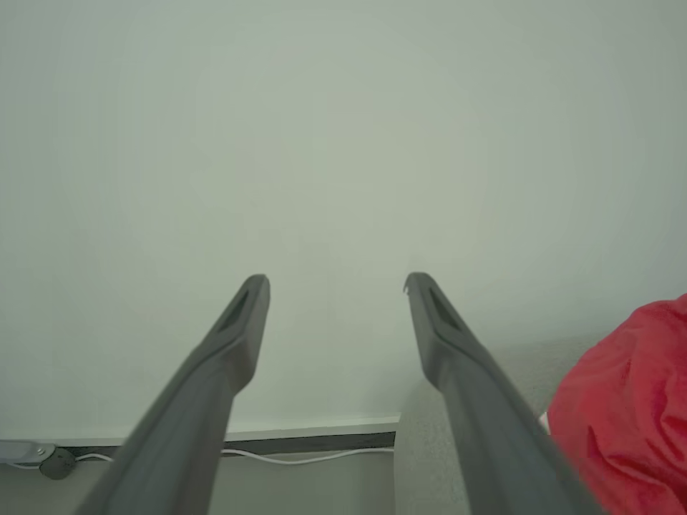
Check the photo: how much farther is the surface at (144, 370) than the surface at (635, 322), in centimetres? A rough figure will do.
Close to 31 cm.

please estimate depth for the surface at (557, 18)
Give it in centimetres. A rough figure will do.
Approximately 37 cm.

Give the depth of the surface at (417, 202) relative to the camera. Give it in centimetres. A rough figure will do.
The depth is 45 cm.

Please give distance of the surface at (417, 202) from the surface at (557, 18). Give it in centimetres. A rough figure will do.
~24 cm

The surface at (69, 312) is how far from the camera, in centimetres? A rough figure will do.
51 cm or so.

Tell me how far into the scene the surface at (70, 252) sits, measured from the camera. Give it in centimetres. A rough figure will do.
Approximately 47 cm.

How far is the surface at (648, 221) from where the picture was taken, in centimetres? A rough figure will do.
That's 46 cm.

